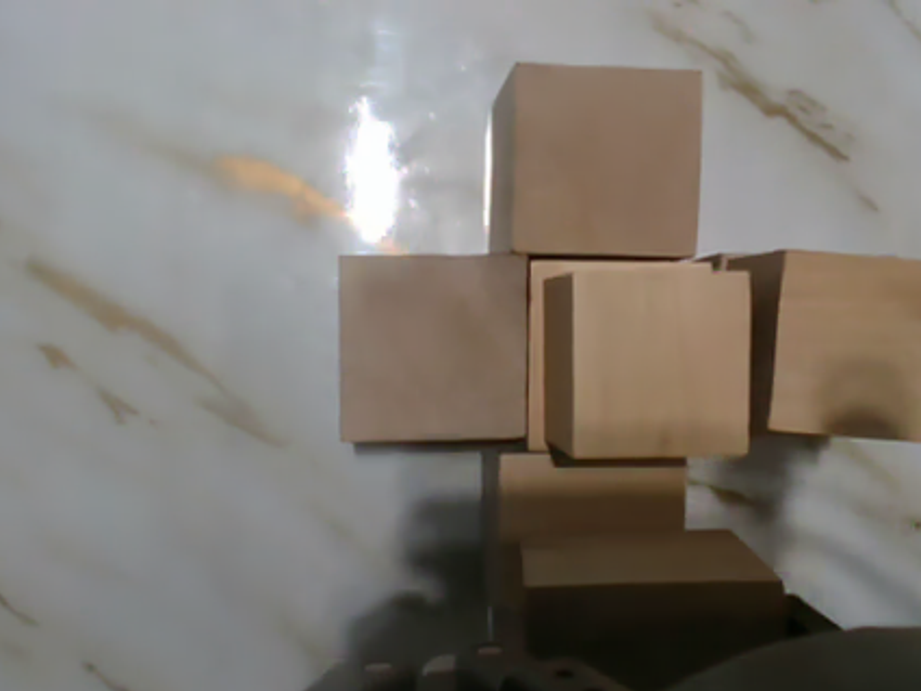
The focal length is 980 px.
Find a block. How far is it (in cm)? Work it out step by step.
Pixel: (594, 126)
Opposite edges: (593, 254), (598, 67)
Apparent size = sqrt((598 - 593)**2 + (254 - 67)**2) = 187 px
True size ~ 5.6 cm
Depth = focal length * true size / apparent size = 980 * 5.6 / 187 = 29.3 cm
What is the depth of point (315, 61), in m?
0.351
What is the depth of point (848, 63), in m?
0.368
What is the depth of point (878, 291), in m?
0.263
